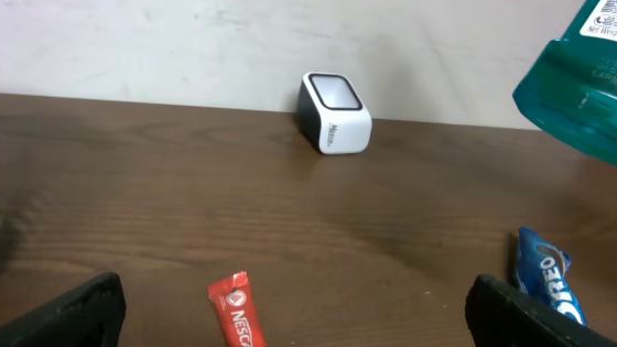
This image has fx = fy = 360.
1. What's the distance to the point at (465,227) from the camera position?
452 millimetres
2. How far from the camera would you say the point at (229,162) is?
467 millimetres
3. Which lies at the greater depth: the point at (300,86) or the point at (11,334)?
the point at (300,86)
